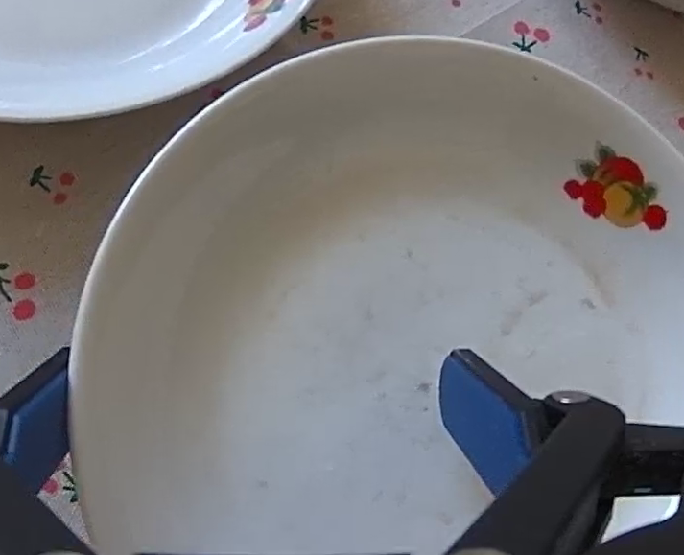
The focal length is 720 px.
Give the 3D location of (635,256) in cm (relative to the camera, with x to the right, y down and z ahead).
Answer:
(8.2, -0.4, 18.7)

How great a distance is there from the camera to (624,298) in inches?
7.45

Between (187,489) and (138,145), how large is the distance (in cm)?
10.2

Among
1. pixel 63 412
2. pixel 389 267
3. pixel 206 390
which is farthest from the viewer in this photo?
pixel 389 267

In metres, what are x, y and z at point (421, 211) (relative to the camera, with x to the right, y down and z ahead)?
(0.020, -0.016, 0.179)

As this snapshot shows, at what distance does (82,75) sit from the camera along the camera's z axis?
195 millimetres

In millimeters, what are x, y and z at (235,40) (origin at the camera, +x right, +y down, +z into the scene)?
(-29, -65, 189)

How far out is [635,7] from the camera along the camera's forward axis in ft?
0.866

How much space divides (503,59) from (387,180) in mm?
42

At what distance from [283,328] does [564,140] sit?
0.289 ft

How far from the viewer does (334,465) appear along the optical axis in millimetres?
158

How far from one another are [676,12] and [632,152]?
0.139 m

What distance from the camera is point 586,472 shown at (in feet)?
0.278

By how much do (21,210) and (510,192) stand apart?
0.439 feet

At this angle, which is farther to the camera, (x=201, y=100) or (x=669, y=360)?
(x=201, y=100)

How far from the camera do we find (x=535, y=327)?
0.186 m

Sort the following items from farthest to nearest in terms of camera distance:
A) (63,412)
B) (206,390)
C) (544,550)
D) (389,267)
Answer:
(389,267)
(206,390)
(63,412)
(544,550)

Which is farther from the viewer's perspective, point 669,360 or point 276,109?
point 669,360

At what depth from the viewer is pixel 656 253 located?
184 millimetres

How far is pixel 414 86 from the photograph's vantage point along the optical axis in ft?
0.549

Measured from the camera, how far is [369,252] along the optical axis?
0.569 ft

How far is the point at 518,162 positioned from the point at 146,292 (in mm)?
102

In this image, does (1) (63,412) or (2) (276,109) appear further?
(2) (276,109)
